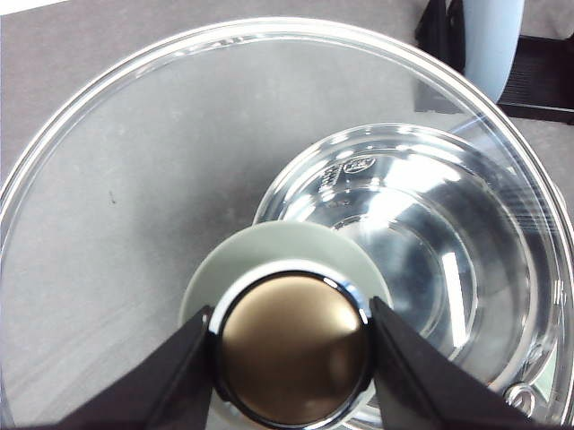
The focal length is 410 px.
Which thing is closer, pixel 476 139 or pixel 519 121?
pixel 476 139

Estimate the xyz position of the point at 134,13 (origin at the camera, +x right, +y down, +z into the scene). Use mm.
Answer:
(-217, -265, 540)

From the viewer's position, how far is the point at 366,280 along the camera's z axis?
135 millimetres

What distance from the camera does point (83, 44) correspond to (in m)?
0.522

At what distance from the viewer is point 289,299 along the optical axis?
107 mm

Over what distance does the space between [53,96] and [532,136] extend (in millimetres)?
590

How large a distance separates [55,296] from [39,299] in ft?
0.052

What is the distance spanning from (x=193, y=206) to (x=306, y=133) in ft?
0.529

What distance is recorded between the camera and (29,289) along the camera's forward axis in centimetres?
42.3

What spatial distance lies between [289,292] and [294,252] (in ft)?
0.057

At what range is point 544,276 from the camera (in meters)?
0.177

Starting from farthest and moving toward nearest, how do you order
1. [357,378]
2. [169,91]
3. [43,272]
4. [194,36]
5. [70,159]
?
[169,91] > [70,159] > [43,272] > [194,36] > [357,378]

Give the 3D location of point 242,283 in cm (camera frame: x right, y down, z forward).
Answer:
(-1.5, 1.8, 10.8)

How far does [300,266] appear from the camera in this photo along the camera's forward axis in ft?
0.362

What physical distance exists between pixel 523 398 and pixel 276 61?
464 millimetres

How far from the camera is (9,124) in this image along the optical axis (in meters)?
0.483

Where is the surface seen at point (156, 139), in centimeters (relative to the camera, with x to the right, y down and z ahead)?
(-16.8, -8.9, 48.3)

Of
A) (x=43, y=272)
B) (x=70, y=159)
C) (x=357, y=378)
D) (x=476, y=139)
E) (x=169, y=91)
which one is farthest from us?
(x=169, y=91)

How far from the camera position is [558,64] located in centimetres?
53.7

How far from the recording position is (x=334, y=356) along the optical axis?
0.106 metres

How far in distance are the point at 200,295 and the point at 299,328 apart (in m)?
0.037

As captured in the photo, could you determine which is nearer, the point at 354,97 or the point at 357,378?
the point at 357,378

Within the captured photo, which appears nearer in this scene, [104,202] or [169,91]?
[104,202]
